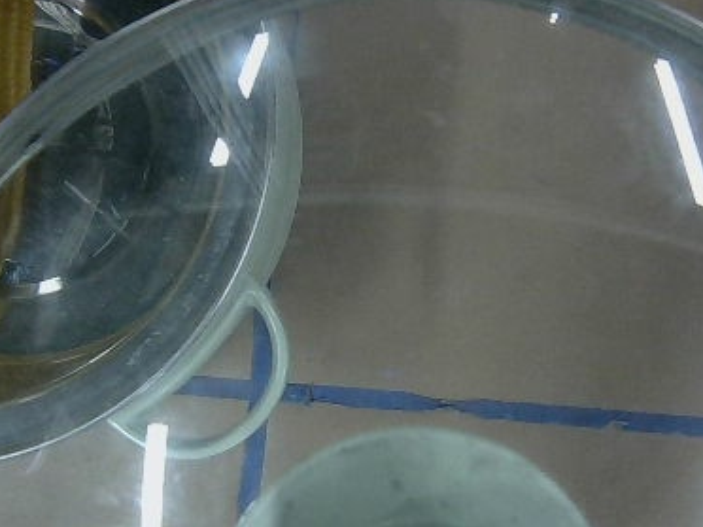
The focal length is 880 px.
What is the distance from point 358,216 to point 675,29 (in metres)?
0.259

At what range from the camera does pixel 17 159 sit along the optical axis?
0.590ft

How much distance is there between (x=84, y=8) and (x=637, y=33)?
0.273 m

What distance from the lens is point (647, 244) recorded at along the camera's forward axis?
425 millimetres

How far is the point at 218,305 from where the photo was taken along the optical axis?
0.247 metres

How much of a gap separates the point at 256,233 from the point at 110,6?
17.3 cm

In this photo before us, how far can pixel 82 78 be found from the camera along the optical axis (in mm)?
178

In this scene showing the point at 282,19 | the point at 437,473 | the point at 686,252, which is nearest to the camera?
the point at 437,473

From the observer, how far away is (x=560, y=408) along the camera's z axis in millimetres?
432

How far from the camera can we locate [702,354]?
0.433 m

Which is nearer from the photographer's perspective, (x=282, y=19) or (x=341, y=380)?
(x=282, y=19)

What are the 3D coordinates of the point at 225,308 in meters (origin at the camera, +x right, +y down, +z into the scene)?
(-0.036, 0.013, 0.249)

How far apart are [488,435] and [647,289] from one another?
10.5 cm

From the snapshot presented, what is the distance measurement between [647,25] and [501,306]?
10.34 inches

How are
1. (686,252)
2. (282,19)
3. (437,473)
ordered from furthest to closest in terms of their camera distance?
(686,252)
(282,19)
(437,473)

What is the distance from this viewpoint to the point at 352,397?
430 mm

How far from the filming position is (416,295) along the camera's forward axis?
42.9cm

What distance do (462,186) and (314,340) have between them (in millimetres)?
121

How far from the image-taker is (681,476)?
43.5 centimetres

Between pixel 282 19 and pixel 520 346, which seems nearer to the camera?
pixel 282 19

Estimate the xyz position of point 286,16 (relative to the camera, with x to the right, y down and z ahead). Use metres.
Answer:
(-0.013, -0.049, 0.179)

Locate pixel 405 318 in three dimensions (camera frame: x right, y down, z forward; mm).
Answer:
(26, 27, 429)
